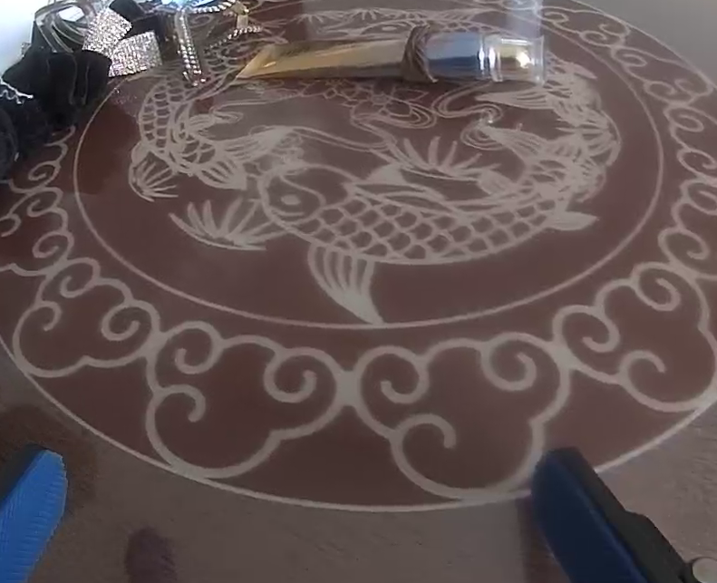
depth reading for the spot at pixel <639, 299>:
15.1 cm
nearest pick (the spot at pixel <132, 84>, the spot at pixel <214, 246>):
the spot at pixel <214, 246>
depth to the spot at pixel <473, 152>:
19.9 cm
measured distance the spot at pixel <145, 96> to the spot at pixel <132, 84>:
2.0 cm
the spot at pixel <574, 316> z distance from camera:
15.0 cm
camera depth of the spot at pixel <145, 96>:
25.1 cm
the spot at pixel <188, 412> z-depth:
14.1 cm
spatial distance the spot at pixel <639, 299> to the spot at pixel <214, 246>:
13.5 cm
